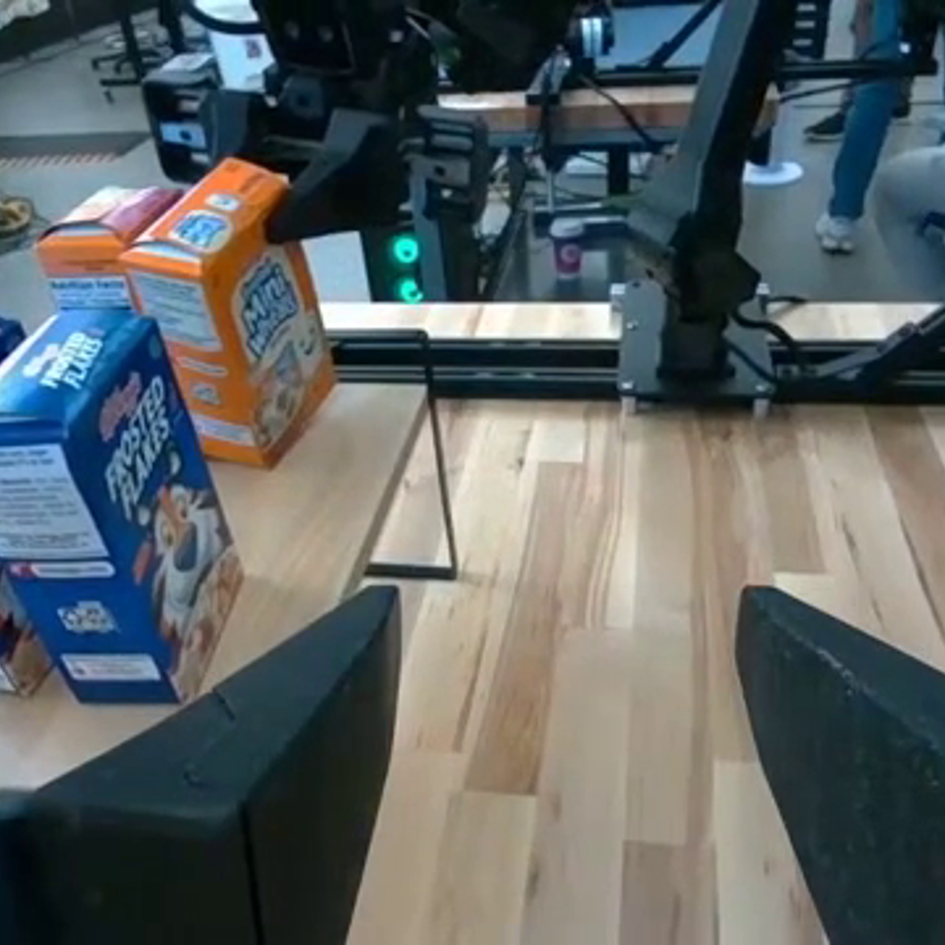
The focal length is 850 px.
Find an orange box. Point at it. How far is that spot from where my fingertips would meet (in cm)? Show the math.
Where the fingertips would meet: pixel (583, 628), depth: about 11.0 cm
Orange box: pixel (221, 284), depth: about 36.3 cm
Forward = object depth - fingertip depth = 36.3 - 11.0 = 25.3 cm
Right of the fingertips: about -13.1 cm
Down from the fingertips: about -10.2 cm
Straight-line distance = sqrt(forward^2 + right^2 + down^2) = sqrt(25.3^2 + (-13.1)^2 + (-10.2)^2) = 30.3 cm
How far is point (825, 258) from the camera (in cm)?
299.6
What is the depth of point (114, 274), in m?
0.367
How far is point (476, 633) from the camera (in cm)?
52.7
